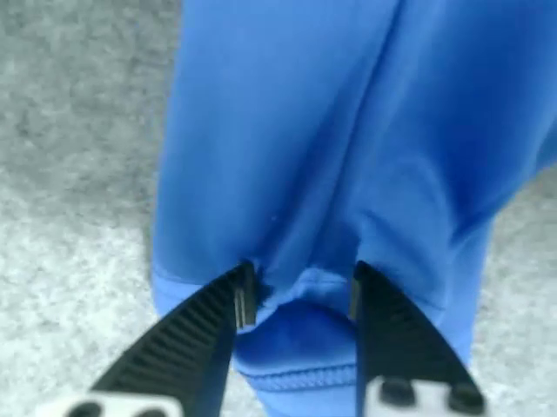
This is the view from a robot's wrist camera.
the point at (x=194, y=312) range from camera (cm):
11
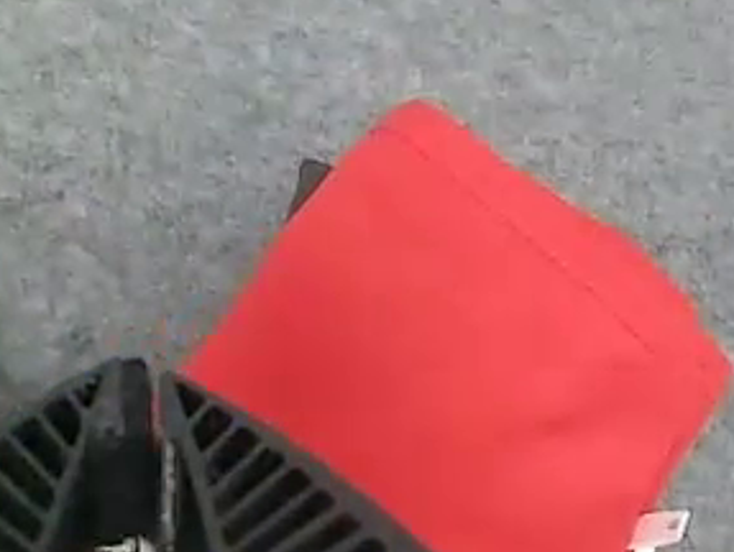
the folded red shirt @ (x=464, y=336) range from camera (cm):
37
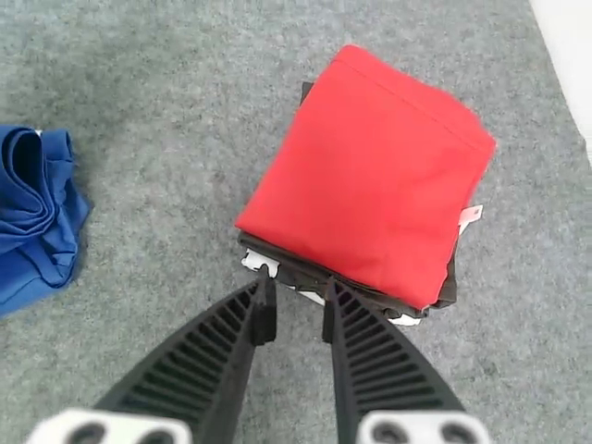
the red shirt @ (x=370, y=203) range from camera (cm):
29
